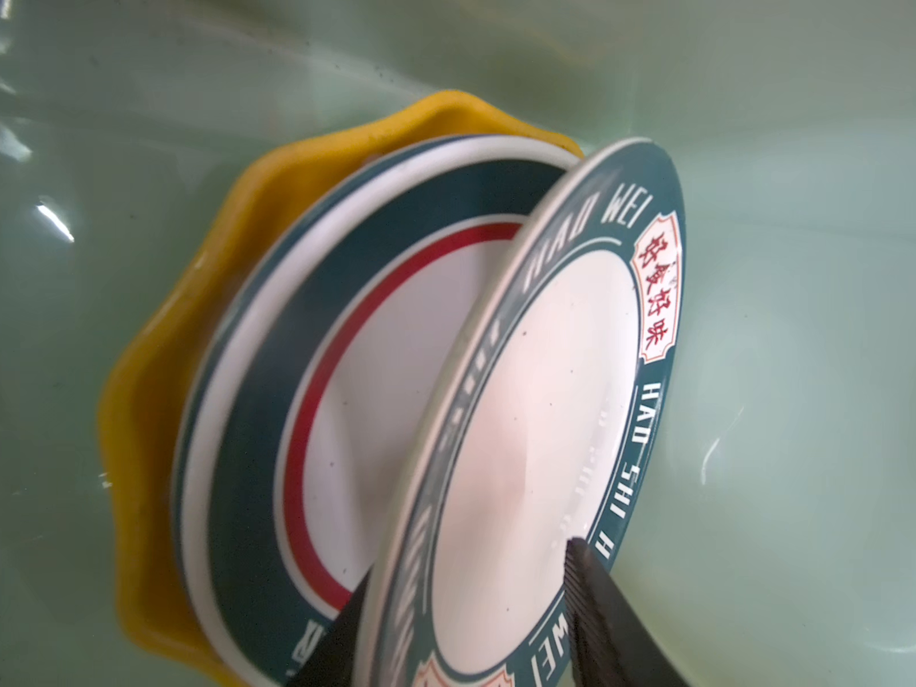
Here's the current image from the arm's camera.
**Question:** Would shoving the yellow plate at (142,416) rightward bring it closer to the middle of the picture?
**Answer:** yes

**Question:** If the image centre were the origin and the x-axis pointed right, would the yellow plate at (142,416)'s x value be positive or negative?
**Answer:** negative

